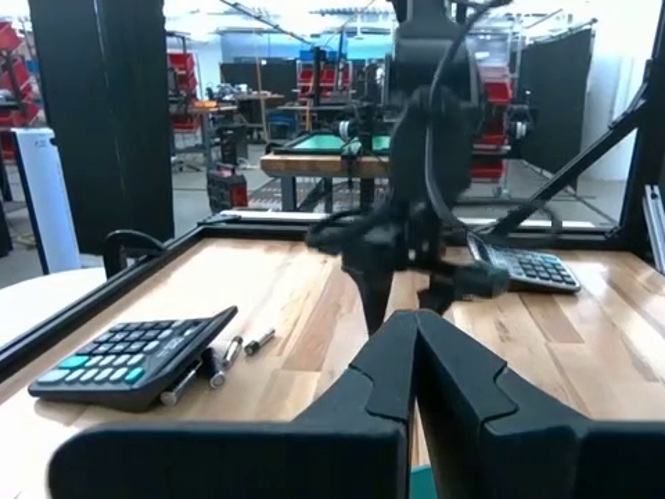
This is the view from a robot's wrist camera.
1. Along the viewing direction, how far away is pixel (53, 377), in cm?
39.2 cm.
2. I'm wondering how far pixel (158, 379) is from pixel (509, 406). [cm]
35.9 cm.
3. Does the gap between the lens and pixel (647, 247) exceed 48 cm?
Yes.
